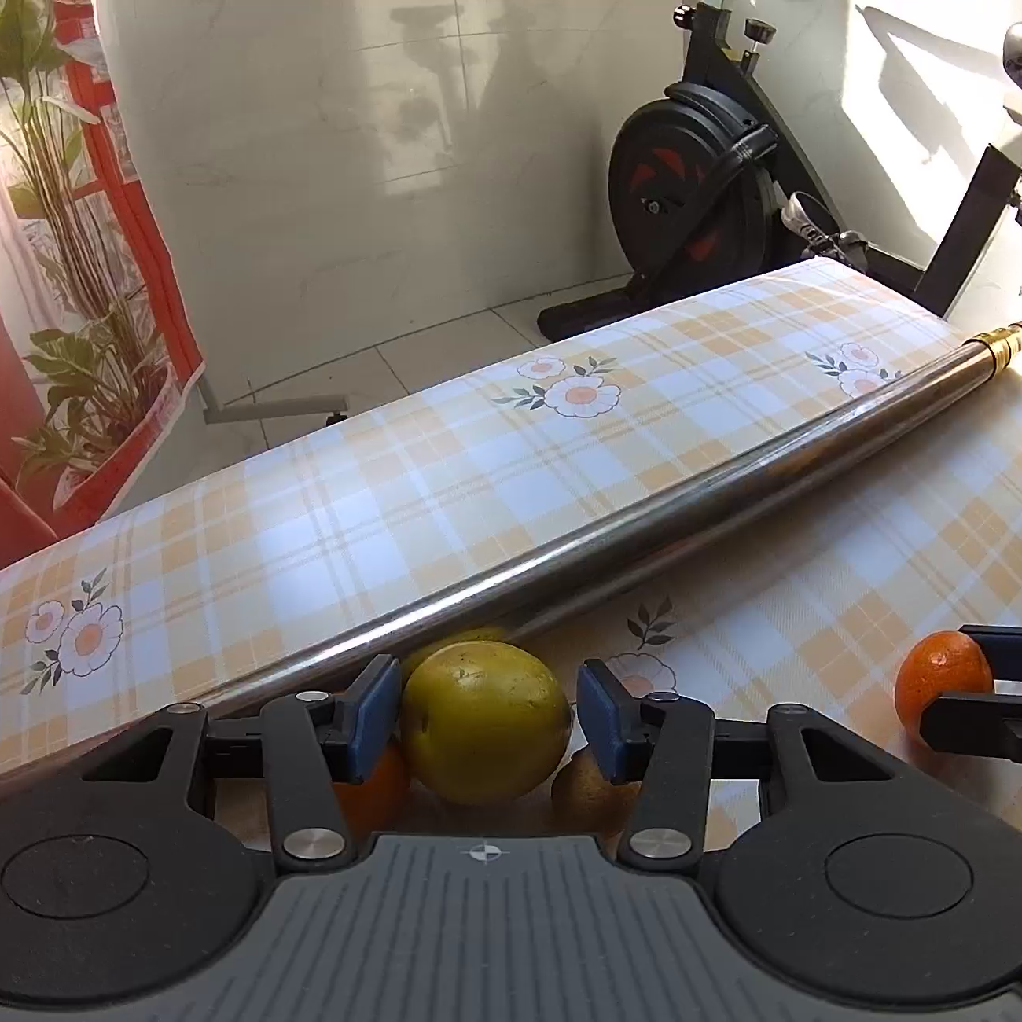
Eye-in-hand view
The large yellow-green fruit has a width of 1.7 inches.
